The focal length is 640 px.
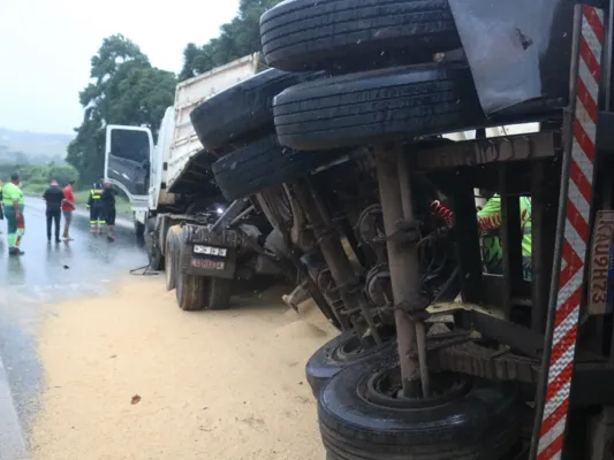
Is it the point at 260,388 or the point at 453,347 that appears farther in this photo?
the point at 260,388

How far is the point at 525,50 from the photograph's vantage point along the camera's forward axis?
2059mm

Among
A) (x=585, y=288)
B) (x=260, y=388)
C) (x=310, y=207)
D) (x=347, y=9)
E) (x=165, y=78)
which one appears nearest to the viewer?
(x=585, y=288)

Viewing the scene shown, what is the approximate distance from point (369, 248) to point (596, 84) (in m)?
2.17

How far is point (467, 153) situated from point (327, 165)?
1.07m

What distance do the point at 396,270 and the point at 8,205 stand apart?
1257cm

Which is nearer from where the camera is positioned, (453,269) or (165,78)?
(453,269)

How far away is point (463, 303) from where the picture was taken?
3845 mm

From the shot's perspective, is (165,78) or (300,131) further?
(165,78)

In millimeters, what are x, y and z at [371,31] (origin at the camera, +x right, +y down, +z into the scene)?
(239, -735, 2370)

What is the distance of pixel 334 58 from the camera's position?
2582mm

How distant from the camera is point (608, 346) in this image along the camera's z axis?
2.11 m

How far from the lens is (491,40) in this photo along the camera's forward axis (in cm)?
213

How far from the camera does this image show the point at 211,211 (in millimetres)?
10543

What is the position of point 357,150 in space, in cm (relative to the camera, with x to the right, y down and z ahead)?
(25, -40, 317)

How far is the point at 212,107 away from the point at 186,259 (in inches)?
172

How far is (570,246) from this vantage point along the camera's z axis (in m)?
1.88

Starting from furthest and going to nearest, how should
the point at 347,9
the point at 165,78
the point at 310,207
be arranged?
1. the point at 165,78
2. the point at 310,207
3. the point at 347,9

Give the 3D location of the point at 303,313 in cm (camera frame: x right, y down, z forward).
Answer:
(-3, 87, 674)

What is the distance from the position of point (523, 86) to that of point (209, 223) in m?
7.34

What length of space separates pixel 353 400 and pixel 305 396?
1904 millimetres

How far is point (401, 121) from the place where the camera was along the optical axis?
2.26 meters

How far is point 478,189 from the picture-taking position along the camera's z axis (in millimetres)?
3595
